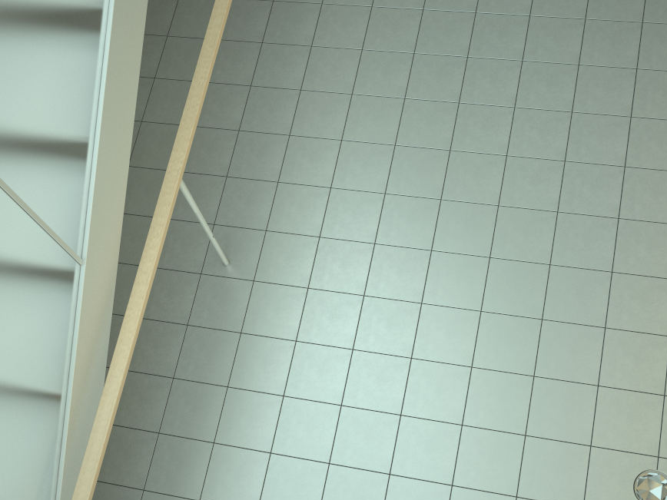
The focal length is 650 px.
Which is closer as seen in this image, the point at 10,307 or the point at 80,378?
the point at 10,307

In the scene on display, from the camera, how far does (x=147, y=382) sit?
3620mm

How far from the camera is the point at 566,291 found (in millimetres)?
3579

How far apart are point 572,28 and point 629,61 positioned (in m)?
0.40

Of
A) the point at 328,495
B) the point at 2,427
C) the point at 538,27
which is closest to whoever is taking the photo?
the point at 2,427

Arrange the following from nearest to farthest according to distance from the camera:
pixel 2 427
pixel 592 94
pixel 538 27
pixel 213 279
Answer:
pixel 2 427
pixel 213 279
pixel 592 94
pixel 538 27

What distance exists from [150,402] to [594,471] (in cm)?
239

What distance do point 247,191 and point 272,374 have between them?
1.17m

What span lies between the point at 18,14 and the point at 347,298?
2010mm

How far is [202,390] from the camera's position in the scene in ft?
11.7

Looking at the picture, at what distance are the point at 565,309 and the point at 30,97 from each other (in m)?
2.64

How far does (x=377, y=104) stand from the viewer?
4315 mm

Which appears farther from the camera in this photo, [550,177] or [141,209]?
[141,209]

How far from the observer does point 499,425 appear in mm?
3261

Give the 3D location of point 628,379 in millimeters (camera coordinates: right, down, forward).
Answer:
(1511, 647, 3299)

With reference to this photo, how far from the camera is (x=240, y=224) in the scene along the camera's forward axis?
4.04m

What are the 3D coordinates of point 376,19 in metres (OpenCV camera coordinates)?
(0.27, -1.37, 4.62)

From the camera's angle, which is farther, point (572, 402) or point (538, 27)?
point (538, 27)

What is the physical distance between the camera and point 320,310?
3.70 m

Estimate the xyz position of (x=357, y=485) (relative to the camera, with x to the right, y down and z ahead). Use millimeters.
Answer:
(126, 1182, 3192)

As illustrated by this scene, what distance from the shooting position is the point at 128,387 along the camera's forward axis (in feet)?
11.9

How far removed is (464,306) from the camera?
11.8 ft

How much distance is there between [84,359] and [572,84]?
3.16 m
